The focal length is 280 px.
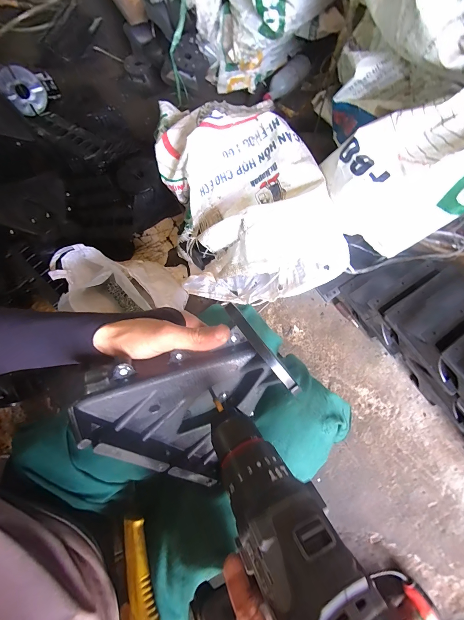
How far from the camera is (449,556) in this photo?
685 millimetres

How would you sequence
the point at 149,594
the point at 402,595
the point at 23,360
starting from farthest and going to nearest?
the point at 402,595
the point at 149,594
the point at 23,360

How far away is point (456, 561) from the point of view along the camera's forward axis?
2.237 feet

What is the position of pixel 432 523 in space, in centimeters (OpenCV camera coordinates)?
(51.1, 54.3, 70.2)

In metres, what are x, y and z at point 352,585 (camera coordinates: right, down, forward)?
(0.060, 0.137, 0.137)

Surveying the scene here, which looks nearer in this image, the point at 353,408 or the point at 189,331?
the point at 189,331

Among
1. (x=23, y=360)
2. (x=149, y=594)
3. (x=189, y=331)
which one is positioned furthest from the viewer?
(x=149, y=594)

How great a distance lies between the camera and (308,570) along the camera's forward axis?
14.1 centimetres

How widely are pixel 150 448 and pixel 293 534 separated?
0.158 meters

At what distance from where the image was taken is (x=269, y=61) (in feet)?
3.179

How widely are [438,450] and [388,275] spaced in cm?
49.3

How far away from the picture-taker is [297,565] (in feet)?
0.474

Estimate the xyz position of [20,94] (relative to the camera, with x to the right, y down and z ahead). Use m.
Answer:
(-0.644, -0.655, 0.838)

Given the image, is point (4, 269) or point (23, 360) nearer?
point (23, 360)

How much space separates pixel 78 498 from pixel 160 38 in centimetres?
144.4

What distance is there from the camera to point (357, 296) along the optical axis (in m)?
0.733

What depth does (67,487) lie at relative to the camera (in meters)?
0.353

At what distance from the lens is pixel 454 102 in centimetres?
50.0

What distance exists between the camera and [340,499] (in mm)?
715

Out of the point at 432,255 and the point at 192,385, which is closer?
the point at 192,385

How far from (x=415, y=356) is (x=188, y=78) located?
3.894 feet

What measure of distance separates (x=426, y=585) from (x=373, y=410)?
415mm

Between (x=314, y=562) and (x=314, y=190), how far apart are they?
0.690 m
